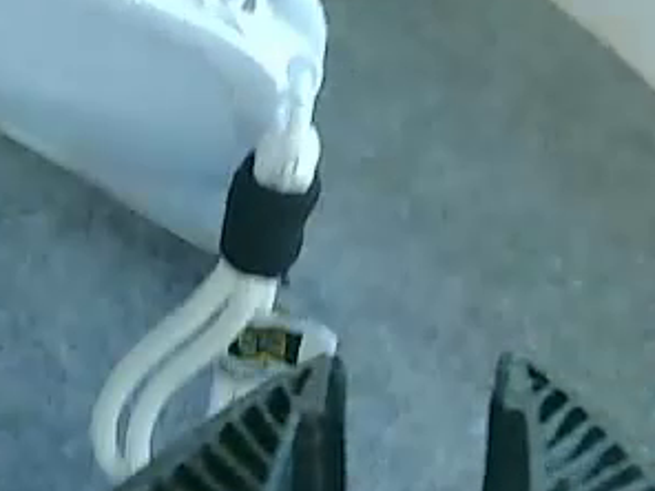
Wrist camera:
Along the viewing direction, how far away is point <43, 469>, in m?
0.288 m or so.

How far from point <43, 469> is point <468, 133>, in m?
Around 0.243 m.

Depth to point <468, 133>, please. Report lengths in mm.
450 mm from the camera.

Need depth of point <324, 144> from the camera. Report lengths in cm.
41.8 cm, roughly.

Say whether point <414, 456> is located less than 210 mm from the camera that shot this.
no

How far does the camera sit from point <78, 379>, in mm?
That's 310 mm.

